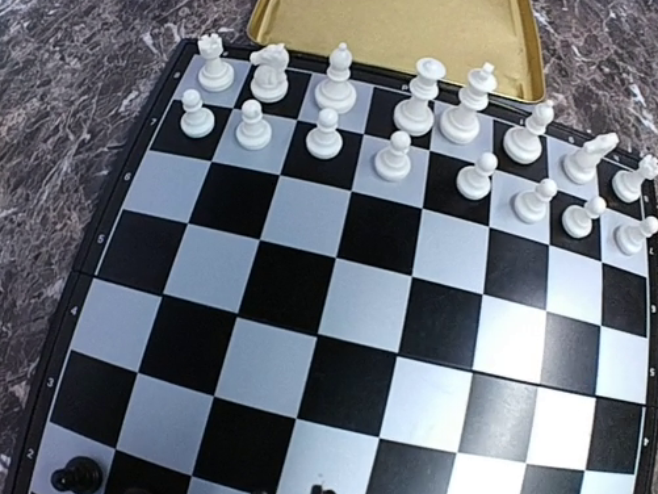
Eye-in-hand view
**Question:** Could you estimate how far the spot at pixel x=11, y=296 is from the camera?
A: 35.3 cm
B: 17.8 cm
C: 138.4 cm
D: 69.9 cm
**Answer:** B

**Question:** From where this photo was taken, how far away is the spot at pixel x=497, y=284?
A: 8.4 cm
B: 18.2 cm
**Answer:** B

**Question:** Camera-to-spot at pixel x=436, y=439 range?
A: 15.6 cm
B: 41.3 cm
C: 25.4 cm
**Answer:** A

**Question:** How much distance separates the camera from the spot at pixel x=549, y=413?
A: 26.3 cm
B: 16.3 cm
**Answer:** B

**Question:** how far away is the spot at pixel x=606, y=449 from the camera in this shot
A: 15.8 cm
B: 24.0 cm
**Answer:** A

